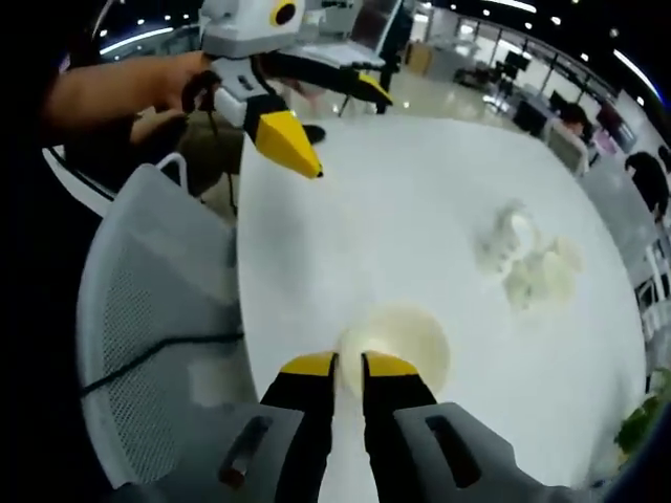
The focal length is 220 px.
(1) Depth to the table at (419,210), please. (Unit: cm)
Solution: I'd say 32.3 centimeters.
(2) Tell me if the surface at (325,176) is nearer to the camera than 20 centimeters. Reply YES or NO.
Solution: NO
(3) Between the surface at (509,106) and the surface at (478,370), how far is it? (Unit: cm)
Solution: Roughly 525.0 centimeters in a straight line.
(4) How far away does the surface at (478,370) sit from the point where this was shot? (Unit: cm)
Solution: Roughly 20.7 centimeters from the viewpoint.
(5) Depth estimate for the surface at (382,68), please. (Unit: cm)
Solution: The surface at (382,68) sits about 36.7 centimeters away.
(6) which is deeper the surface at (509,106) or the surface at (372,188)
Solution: The surface at (509,106) is more distant.
